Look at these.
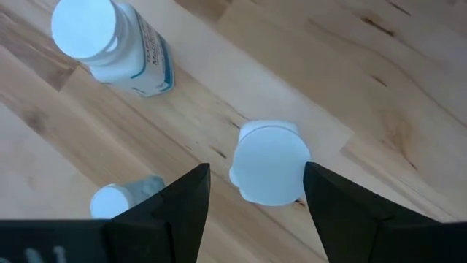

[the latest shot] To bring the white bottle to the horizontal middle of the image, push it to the right.
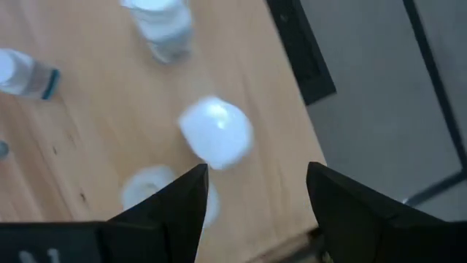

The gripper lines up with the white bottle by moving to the left.
